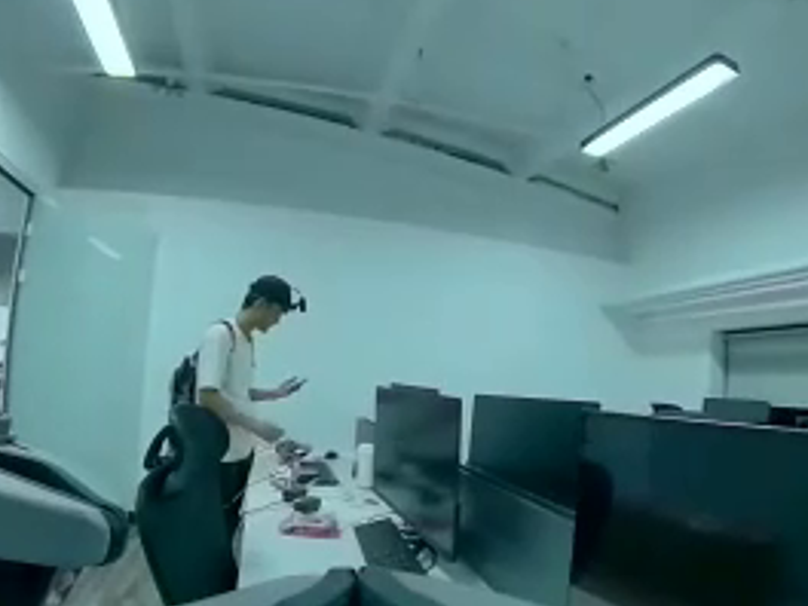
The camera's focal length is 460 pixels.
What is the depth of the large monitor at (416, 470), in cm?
123.9
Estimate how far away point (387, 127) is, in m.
3.783
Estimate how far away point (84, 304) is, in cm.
310.3
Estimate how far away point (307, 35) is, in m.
2.930
